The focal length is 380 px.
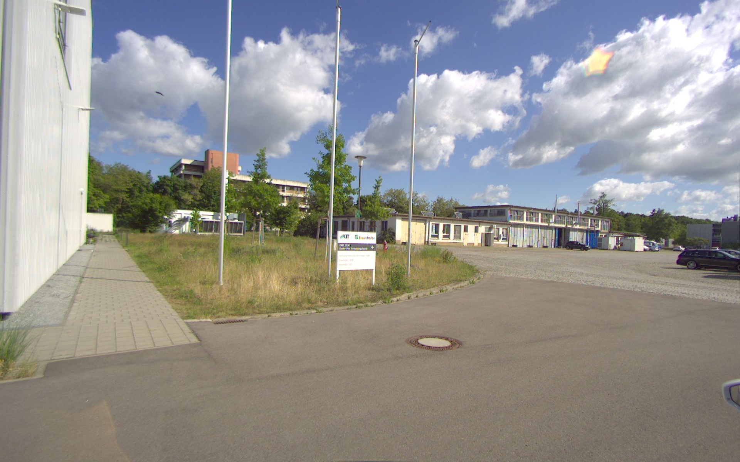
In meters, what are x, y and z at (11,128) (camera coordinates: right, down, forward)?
(-5.16, -1.45, 5.41)

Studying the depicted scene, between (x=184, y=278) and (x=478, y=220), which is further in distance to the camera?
(x=478, y=220)

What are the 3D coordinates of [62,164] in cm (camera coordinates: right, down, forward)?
(-966, -208, 1182)

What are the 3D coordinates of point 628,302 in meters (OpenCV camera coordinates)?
(6.12, 1.58, 9.10)

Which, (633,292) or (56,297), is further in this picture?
(633,292)

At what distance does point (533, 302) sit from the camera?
28.8 feet

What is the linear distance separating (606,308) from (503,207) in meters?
64.1

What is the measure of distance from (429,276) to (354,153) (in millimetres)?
10043

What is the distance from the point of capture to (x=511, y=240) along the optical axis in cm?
7046

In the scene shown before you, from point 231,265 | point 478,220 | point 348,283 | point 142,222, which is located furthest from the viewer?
point 478,220

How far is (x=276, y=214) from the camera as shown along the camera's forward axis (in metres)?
41.5

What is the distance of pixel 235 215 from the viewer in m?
61.7

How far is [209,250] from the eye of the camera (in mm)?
14848

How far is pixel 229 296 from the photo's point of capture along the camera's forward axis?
7.38 metres

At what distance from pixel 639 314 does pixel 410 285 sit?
199 inches

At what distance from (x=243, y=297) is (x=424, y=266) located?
923cm

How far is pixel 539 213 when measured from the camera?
75168mm

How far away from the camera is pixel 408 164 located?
13.6 m

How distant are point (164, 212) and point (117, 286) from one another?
151 feet

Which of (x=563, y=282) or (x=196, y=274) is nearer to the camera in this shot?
(x=196, y=274)

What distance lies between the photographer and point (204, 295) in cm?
790

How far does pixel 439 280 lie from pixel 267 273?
513 cm

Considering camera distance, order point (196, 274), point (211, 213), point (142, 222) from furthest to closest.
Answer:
point (211, 213) → point (142, 222) → point (196, 274)
